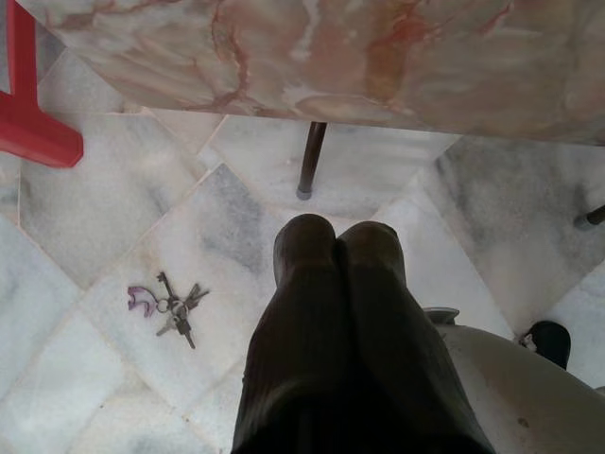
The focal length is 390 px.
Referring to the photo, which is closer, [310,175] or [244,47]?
[244,47]

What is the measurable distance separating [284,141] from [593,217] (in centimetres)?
52.5

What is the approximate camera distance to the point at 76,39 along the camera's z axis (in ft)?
0.922

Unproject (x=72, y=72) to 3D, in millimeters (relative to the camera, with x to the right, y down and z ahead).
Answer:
(-413, -270, 671)

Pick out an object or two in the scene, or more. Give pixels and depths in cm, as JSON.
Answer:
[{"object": "tiled floor", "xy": [113, 218], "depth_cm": 67.6}]

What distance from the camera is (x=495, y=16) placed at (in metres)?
0.211

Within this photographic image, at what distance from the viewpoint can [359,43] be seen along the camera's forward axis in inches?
9.83

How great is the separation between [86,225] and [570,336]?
853mm

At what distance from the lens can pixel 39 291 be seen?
2.241ft

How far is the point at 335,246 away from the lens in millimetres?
86

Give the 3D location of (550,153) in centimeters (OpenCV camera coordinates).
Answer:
(41.2, -11.8, 63.1)

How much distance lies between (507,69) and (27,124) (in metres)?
0.637

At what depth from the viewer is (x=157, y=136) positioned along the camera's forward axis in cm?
66.4

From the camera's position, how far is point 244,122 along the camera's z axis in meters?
0.659

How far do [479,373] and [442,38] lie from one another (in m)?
0.194

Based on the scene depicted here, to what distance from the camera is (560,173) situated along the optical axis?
0.628 metres

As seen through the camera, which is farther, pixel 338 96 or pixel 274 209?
pixel 274 209

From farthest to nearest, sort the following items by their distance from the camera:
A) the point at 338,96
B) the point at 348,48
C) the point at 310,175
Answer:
1. the point at 310,175
2. the point at 338,96
3. the point at 348,48
